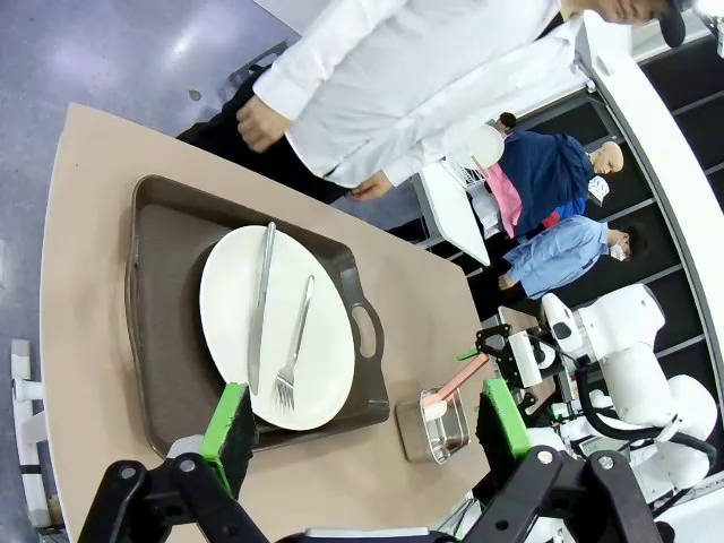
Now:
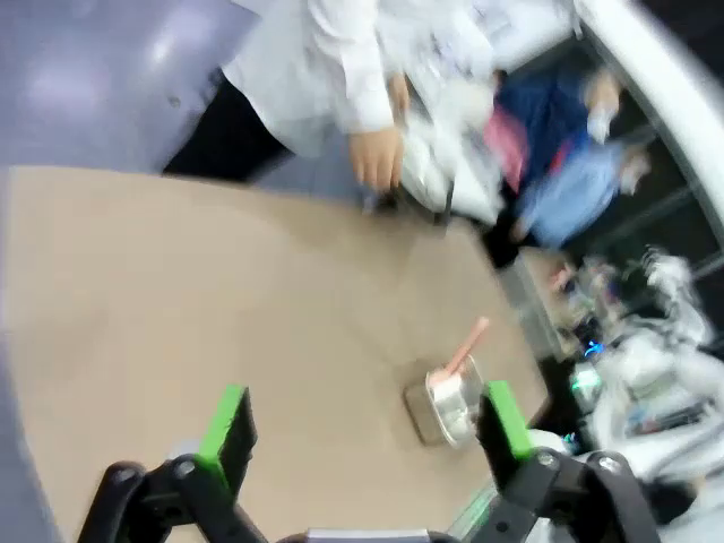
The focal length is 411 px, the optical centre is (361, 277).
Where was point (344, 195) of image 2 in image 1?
hidden
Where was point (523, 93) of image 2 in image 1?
[532, 141]
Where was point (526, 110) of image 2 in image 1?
[533, 159]
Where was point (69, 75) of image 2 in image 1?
[96, 48]
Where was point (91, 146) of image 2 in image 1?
hidden
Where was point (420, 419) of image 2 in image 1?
[410, 435]
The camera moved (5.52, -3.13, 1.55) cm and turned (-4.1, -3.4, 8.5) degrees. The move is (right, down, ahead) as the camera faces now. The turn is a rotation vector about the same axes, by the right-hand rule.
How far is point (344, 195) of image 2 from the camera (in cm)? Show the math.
Match in image 1: hidden, so can't triangulate
Depth ~ 240.8 cm
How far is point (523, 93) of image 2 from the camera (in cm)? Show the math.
Match in image 1: (532, 141)
Lens distortion: too large to triangulate
Depth ~ 171.7 cm
